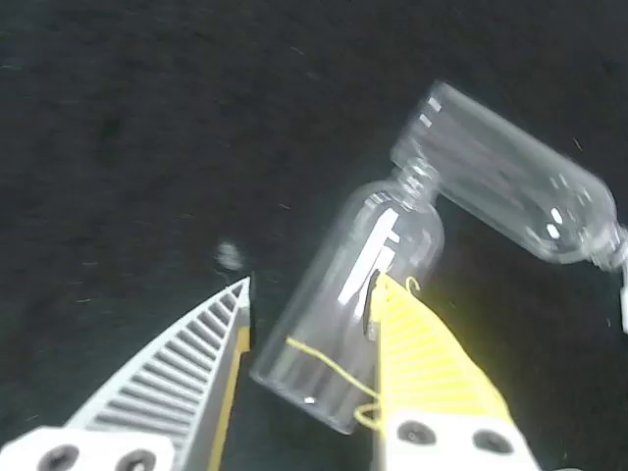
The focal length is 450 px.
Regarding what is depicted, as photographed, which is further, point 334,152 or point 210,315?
point 334,152

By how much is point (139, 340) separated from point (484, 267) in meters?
0.156

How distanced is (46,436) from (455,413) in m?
0.070

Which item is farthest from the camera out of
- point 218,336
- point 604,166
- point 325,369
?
point 604,166

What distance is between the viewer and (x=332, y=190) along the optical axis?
0.679ft

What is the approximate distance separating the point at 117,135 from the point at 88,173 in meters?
0.021

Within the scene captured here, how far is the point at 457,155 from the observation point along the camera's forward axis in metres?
0.209

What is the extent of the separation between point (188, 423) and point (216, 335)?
27 mm

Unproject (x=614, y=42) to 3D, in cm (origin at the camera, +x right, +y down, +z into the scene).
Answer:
(18.9, -11.3, 26.7)

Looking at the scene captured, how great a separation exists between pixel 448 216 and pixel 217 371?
154mm

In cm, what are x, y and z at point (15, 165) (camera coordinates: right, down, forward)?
(-12.1, -2.7, 18.9)

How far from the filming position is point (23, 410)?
165 mm

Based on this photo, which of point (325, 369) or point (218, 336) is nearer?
point (218, 336)

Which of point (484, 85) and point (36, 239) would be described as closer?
point (36, 239)

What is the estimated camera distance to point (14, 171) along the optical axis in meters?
0.188

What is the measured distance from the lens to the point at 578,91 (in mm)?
250

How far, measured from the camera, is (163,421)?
80mm

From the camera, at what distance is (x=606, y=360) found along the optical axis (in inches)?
8.17

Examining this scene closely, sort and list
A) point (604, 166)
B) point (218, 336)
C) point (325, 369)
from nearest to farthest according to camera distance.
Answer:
point (218, 336) < point (325, 369) < point (604, 166)

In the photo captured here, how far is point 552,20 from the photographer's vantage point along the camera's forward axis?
26.4cm

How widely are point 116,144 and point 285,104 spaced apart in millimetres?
79

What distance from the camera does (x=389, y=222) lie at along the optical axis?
0.192 meters

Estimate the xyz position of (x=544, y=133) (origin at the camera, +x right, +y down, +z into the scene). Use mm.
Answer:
(128, -51, 238)
